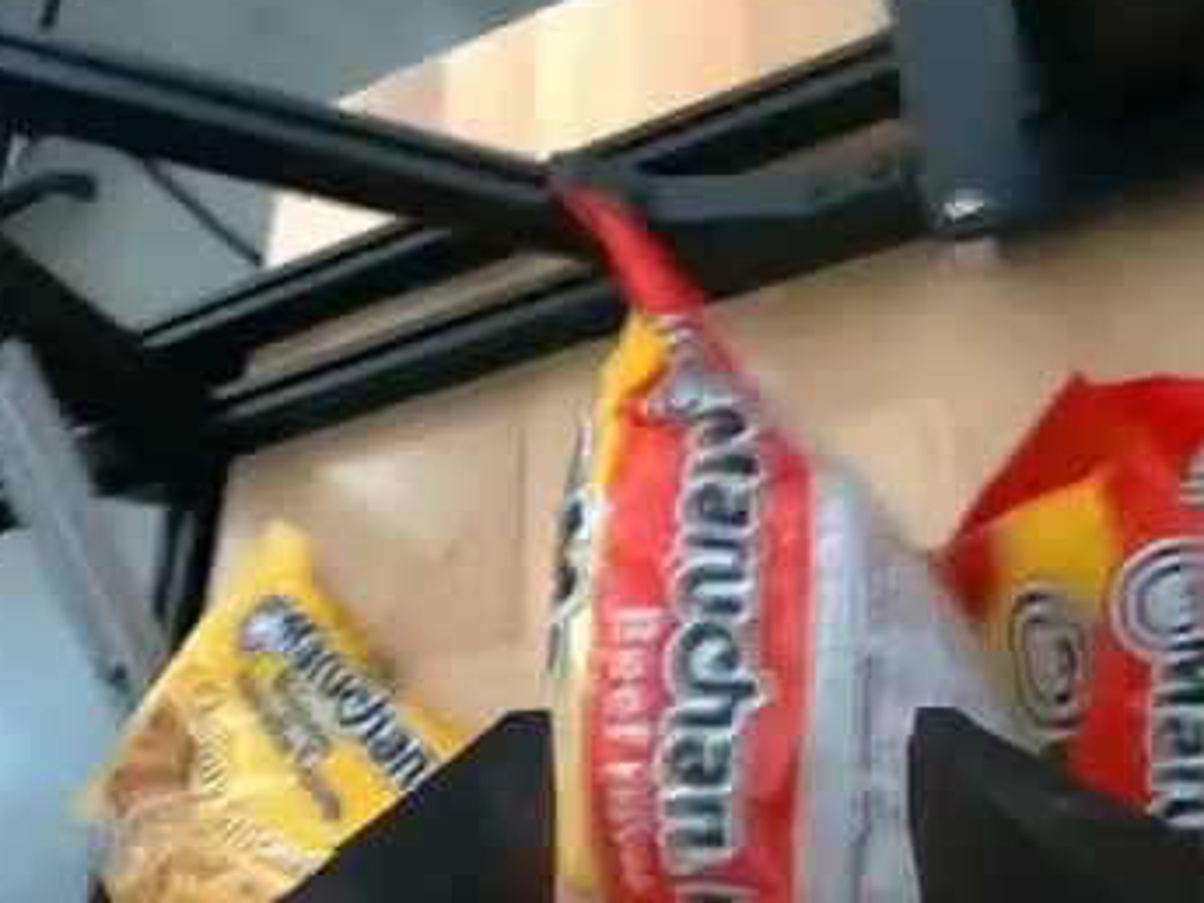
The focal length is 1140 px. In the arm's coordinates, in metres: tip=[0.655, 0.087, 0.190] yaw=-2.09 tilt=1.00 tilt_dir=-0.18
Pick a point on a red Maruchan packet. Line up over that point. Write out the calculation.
Red Maruchan packet: at (698, 670)
Going straight down, the gripper lands at: (798, 818)
Error right in the picture ≈ -0.008 m
Error up in the picture ≈ 0.016 m
Picture right, in the arm's axes = (cos(yaw), sin(yaw)) = (cos(-2.09), sin(-2.09)) = (-0.496, -0.868)
Picture up, in the arm's axes = (-sin(yaw), cos(yaw)) = (0.868, -0.496)
Move = error right * picture right + error up * picture up = -0.008 * (-0.496, -0.868) + 0.016 * (0.868, -0.496) = (0.018, -0.001) m
Target = tip + move = (0.655, 0.087) + (0.018, -0.001) = (0.673, 0.086) m
Length of the move = sqrt(0.018^2 + (-0.001)^2) = 0.018 m
Lined up before moving (within 0.02 m)? 0.018 < 0.02, so yes
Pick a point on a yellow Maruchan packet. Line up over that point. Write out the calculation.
Yellow Maruchan packet: at (278, 743)
Going straight down, the gripper lands at: (798, 818)
Error right in the picture ≈ -0.199 m
Error up in the picture ≈ 0.095 m
Picture right, in the arm's axes = (cos(yaw), sin(yaw)) = (cos(-2.09), sin(-2.09)) = (-0.496, -0.868)
Picture up, in the arm's axes = (-sin(yaw), cos(yaw)) = (0.868, -0.496)
Move = error right * picture right + error up * picture up = -0.199 * (-0.496, -0.868) + 0.095 * (0.868, -0.496) = (0.181, 0.126) m
Target = tip + move = (0.655, 0.087) + (0.181, 0.126) = (0.836, 0.213) m
Length of the move = sqrt(0.181^2 + 0.126^2) = 0.221 m
Lined up before moving (within 0.02 m)? 0.221 >= 0.02, so no
